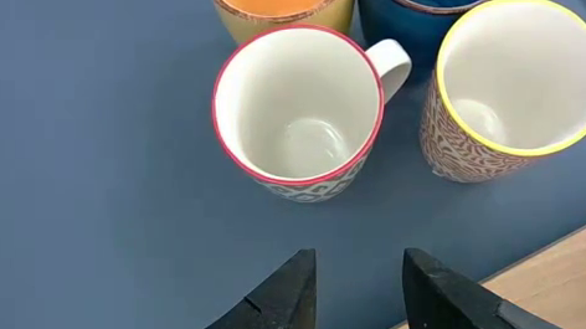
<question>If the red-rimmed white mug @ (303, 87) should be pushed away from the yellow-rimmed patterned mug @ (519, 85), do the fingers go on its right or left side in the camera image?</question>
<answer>right</answer>
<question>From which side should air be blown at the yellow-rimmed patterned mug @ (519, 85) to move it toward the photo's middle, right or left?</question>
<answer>right</answer>
